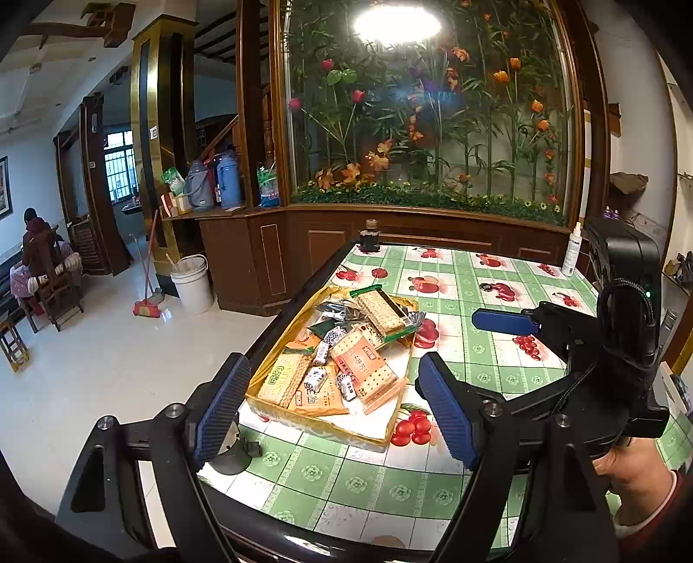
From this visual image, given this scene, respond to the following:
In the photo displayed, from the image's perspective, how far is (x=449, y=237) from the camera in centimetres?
135.0

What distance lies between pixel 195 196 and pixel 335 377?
5.493ft

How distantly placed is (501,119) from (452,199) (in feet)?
1.901

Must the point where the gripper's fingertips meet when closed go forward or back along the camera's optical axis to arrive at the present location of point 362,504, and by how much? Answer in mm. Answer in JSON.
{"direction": "forward", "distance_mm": 73}

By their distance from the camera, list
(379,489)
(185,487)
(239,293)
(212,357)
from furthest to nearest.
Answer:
1. (239,293)
2. (212,357)
3. (379,489)
4. (185,487)

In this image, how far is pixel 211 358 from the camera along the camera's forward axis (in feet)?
4.767

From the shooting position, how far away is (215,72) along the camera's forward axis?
9.676 feet

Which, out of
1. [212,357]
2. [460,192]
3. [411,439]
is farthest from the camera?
[212,357]

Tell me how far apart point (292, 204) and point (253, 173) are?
0.329 metres

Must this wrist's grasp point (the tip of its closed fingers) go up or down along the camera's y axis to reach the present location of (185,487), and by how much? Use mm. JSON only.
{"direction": "down", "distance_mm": 17}

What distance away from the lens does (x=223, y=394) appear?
84 mm

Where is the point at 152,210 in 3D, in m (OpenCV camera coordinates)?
(-1.494, -0.613, 1.785)

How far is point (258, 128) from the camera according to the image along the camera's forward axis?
1.473 meters

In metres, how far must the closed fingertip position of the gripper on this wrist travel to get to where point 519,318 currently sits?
0.151

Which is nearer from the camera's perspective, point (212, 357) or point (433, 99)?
point (433, 99)

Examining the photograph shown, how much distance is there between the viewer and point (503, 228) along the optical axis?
122.6 centimetres

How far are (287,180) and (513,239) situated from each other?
4.461 ft

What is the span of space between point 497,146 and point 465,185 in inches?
12.36

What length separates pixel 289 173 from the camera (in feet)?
4.913

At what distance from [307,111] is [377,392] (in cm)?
152.4

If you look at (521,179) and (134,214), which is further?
(134,214)

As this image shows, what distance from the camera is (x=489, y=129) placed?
42.78 inches

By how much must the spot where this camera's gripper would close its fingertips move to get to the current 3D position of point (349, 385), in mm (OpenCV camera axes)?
(21, 95, 195)

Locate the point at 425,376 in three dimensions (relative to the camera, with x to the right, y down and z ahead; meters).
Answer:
(0.040, 0.040, 0.106)

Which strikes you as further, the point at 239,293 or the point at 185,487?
the point at 239,293

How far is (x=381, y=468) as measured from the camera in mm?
241

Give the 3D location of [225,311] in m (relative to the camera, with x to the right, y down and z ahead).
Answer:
(-0.818, 0.207, 1.902)
